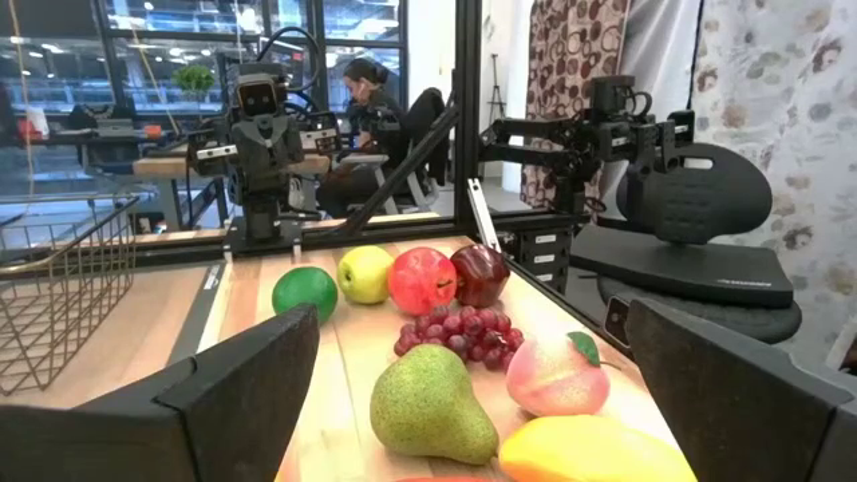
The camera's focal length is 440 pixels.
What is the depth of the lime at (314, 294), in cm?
49.7
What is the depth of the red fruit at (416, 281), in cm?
51.9
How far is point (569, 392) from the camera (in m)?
0.323
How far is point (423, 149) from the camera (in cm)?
80.3
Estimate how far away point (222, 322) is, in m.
0.516
